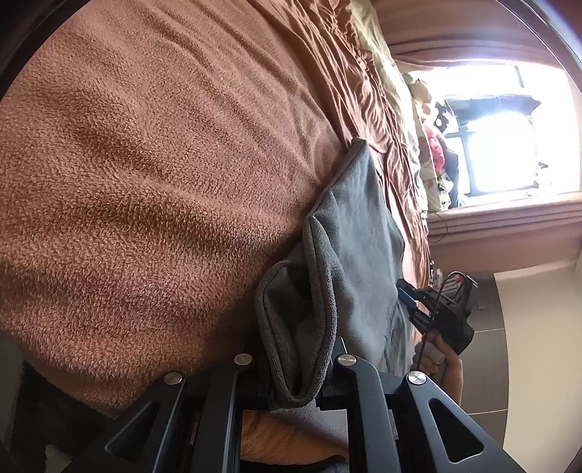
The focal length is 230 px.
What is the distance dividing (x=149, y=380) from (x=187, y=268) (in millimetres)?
47

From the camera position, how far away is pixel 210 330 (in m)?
0.088

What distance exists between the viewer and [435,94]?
4.094ft

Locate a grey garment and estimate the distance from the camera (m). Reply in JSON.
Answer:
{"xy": [360, 235], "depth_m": 0.218}

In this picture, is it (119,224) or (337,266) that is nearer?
(119,224)

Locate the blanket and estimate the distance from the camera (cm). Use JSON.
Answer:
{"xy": [141, 164], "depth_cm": 7.1}

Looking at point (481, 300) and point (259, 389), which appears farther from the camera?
point (481, 300)

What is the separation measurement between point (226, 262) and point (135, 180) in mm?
54

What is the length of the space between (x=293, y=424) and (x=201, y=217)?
13.1 centimetres

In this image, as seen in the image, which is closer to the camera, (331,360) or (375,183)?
(331,360)

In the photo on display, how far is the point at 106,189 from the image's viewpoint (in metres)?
0.057

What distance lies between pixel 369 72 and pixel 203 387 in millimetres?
1018

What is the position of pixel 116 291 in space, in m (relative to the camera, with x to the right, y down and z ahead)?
(-0.057, 0.017, 0.057)

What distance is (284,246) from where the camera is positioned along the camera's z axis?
14.0 cm

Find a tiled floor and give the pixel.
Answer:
[488, 377]

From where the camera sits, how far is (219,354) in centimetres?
8.9

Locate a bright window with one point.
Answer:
(515, 134)

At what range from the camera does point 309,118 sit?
209 millimetres

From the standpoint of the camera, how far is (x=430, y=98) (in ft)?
3.946

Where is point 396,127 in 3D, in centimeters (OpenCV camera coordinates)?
(40.8, -43.6, 76.7)

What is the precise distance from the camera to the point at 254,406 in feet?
0.217
